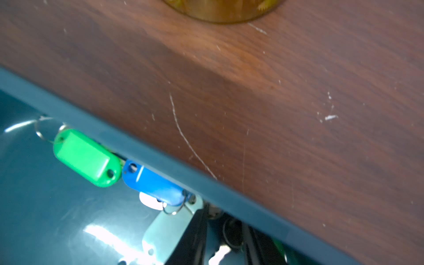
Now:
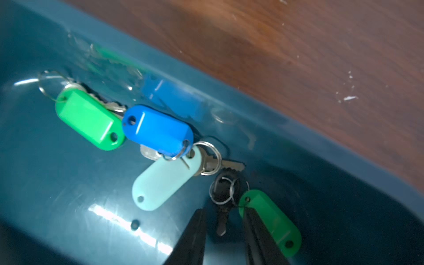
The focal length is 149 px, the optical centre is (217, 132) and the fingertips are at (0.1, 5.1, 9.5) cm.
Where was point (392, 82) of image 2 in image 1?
[369, 100]
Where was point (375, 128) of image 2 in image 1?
[356, 144]
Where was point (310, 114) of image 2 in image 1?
[294, 135]
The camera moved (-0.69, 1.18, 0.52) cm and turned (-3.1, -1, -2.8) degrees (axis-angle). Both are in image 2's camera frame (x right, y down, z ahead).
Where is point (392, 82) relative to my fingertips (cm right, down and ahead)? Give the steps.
In image 1: (369, 100)
Lens distortion: small
Without the rotation = (369, 100) rotated by (3.1, 1, 2.8) degrees = (378, 99)
Disparity in y = 99 - 82 = 17 px
Pixels from centre = 99 - 132 = -33 px
Depth = (focal length × move down - pixels from centre × move ahead) / disparity = (149 × 1.18 - (-33) × 0.52) / 17 = (175.82 - (-17.16)) / 17 = 192.98 / 17 = 11.4 cm
Right of the camera ≈ 13.5 cm
Down from the camera ≈ -3.6 cm
Offset = (right, down, depth) - fingertips = (13.5, -3.6, 11.4) - (0.1, 5.1, 9.5) = (13.4, -8.7, 1.9) cm
Would closing now pinch that exact spot? no
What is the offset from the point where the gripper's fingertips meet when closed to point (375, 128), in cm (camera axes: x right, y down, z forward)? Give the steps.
In image 1: (356, 144)
Lens distortion: small
Without the rotation = (356, 144) rotated by (3.1, 1, 2.8) degrees = (360, 143)
Disparity in x = 360 - 375 = -15 px
Pixels from centre = 360 - 217 = 143 px
Depth = (focal length × move right - pixels from centre × move ahead) / disparity = (149 × (-0.69) - 143 × 0.52) / (-15) = (-102.81 - 74.36) / (-15) = -177.17 / (-15) = 11.8 cm
Right of the camera = (x - centre x) × depth / focal length = (375 - 217) × 11.8 / 149 = 12.5 cm
Down from the camera = (y - centre y) × depth / focal length = (128 - 132) × 11.8 / 149 = -0.3 cm
Offset = (right, down, depth) - fingertips = (12.5, -0.3, 11.8) - (0.1, 5.1, 9.5) = (12.4, -5.4, 2.3) cm
Would closing now pinch that exact spot? no
